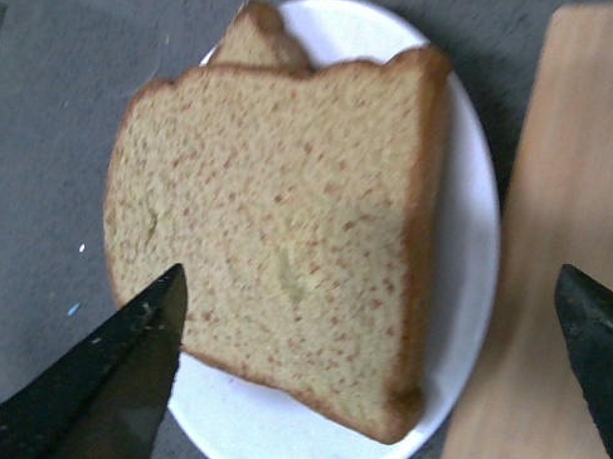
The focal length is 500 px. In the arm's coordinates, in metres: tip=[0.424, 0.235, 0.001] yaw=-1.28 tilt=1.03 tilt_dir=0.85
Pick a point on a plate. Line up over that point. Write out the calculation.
Plate: pixel (471, 199)
Spot straight below the gripper: (484, 289)
Gap right in the picture ≈ 0.000 m
Gap up in the picture ≈ 0.026 m
Picture right, in the arm's axes = (cos(yaw), sin(yaw)) = (cos(-1.28), sin(-1.28)) = (0.287, -0.958)
Picture up, in the arm's axes = (-sin(yaw), cos(yaw)) = (0.958, 0.287)
Move = gap right × picture right + gap up × picture up = 0.000 × (0.287, -0.958) + 0.026 × (0.958, 0.287) = (0.025, 0.007) m
New position = tip + move = (0.424, 0.235) + (0.025, 0.007) = (0.449, 0.242) m
Distance to move = √(0.025² + 0.007²) = 0.026 m
Lined up before the move (within 0.02 m)? 0.026 ≥ 0.02, so no
